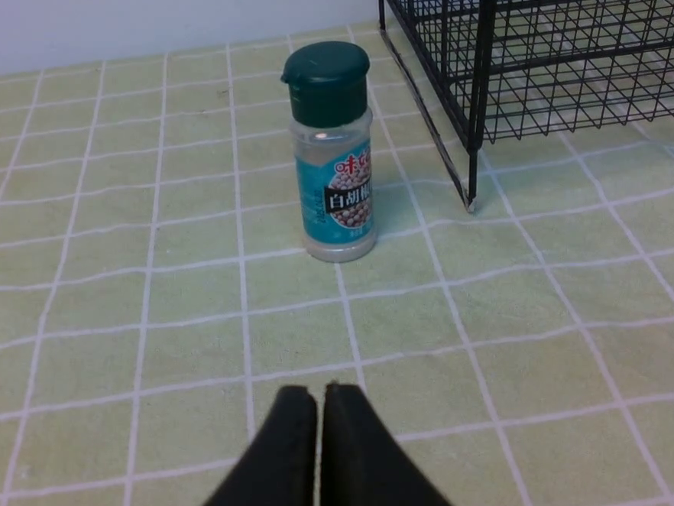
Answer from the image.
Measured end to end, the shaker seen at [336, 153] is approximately 11 cm.
